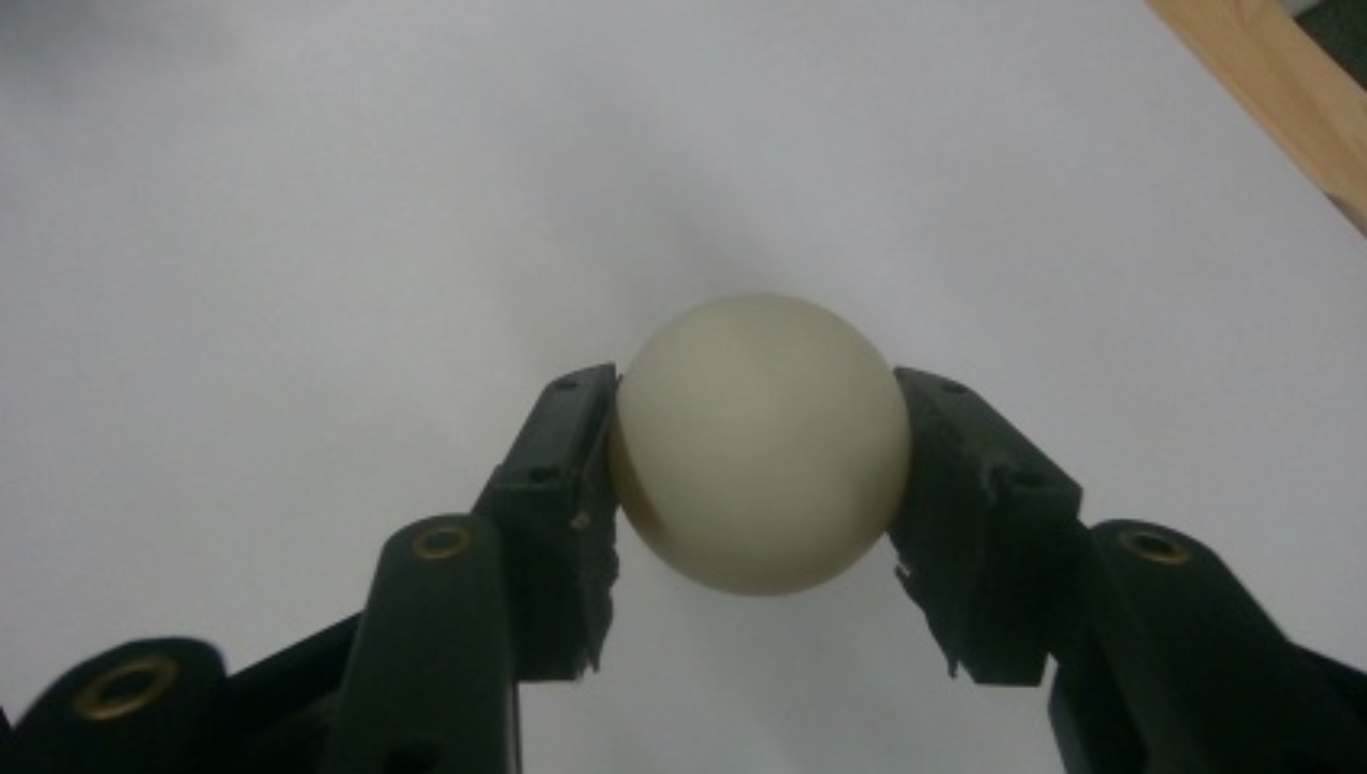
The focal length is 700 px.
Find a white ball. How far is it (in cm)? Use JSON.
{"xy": [762, 427], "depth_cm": 8.2}
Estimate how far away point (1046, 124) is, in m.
0.304
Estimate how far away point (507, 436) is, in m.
0.233
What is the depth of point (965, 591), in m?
0.076
